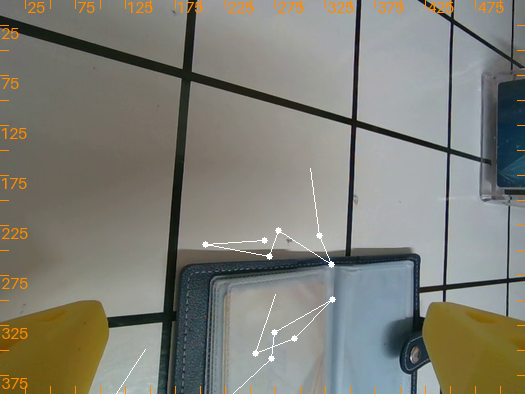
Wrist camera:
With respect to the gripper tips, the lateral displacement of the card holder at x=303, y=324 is 0.019 meters right.
